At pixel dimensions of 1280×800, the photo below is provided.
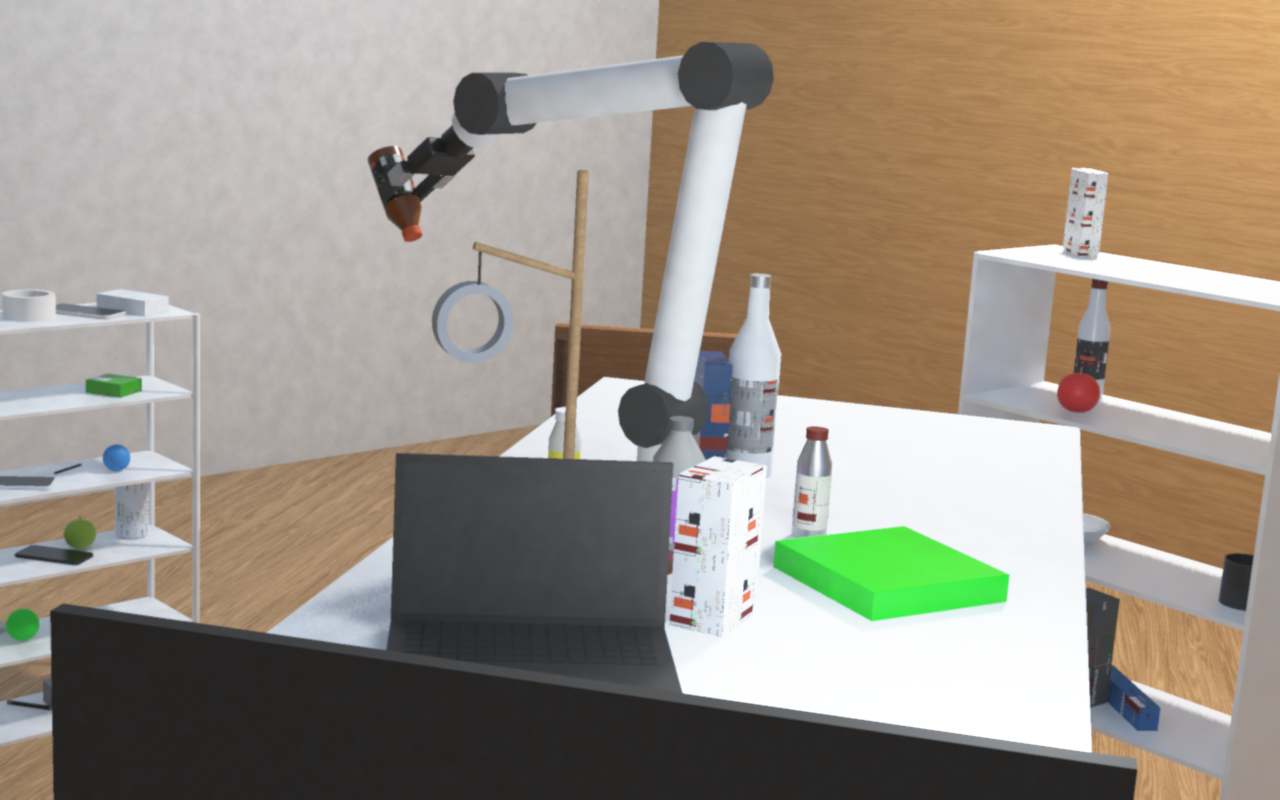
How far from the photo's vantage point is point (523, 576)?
1913 mm

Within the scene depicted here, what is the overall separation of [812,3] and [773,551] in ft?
13.04

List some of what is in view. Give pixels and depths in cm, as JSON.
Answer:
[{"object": "box", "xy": [890, 572], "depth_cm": 209.3}, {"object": "laptop", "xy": [534, 565], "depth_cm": 191.3}]

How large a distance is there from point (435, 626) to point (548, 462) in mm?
214

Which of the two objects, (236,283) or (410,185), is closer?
(410,185)

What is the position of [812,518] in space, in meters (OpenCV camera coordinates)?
(0.227, 0.156, 2.313)

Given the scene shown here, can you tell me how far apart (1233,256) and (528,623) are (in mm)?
3523

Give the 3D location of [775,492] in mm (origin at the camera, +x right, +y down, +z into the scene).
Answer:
(197, 134, 2546)

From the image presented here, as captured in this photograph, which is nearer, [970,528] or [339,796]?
[339,796]

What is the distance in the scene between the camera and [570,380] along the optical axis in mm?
2266

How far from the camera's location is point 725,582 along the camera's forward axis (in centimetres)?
193.2

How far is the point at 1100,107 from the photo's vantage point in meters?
5.15

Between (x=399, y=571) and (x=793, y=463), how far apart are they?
0.96 meters

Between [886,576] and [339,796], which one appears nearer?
[339,796]

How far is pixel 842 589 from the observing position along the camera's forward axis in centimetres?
207.2

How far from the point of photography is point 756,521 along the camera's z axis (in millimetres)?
1988

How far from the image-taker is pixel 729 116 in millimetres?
2313

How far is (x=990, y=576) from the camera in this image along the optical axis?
210.1cm
